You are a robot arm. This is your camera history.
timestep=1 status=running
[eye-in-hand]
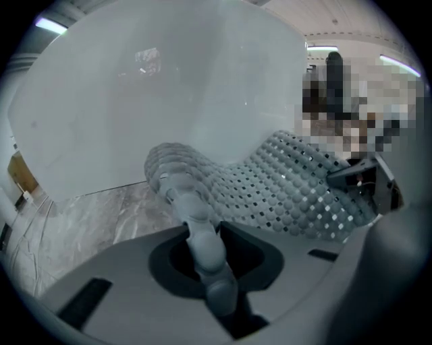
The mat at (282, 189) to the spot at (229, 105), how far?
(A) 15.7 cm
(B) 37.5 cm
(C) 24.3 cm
(C)
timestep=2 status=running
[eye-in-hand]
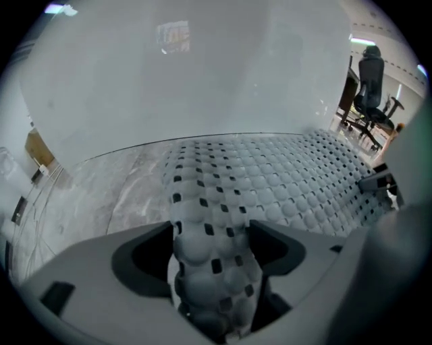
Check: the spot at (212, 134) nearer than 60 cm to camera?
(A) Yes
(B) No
(A)
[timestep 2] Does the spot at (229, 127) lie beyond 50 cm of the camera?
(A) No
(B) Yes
(A)
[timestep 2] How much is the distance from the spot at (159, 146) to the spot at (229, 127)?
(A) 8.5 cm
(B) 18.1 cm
(B)
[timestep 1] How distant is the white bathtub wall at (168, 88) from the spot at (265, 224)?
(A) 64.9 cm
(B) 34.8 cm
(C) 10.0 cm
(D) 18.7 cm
(B)
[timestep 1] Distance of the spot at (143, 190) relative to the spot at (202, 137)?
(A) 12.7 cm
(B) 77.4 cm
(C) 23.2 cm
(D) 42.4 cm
(C)
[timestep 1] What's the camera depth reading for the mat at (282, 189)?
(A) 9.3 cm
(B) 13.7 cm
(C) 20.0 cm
(C)
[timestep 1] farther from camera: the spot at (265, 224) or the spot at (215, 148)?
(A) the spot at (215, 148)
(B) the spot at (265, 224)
(A)
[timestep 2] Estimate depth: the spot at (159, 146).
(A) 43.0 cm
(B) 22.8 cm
(B)
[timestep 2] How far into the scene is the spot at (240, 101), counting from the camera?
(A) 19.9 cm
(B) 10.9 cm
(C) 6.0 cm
(A)
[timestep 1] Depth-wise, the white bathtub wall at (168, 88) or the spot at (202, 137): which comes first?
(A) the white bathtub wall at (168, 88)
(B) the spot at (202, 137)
(A)
